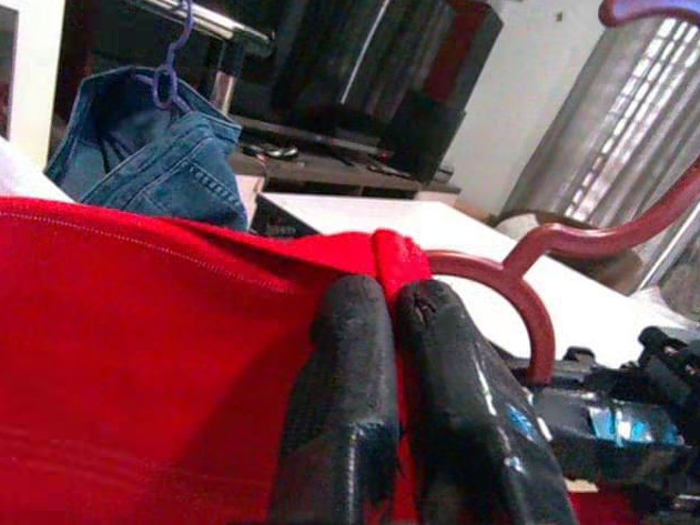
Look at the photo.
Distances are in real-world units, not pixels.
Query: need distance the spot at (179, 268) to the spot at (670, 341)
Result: The real-world distance between the spot at (179, 268) and the spot at (670, 341) is approximately 6.2 inches.
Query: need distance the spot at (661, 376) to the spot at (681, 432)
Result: The real-world distance between the spot at (661, 376) and the spot at (681, 432) is approximately 0.7 inches.
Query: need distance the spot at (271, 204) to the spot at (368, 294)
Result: The real-world distance between the spot at (271, 204) and the spot at (368, 294) is approximately 25.2 inches.
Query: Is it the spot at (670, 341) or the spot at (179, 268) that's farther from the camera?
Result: In terms of distance to the camera, between the spot at (670, 341) and the spot at (179, 268) the larger belongs to the spot at (670, 341).
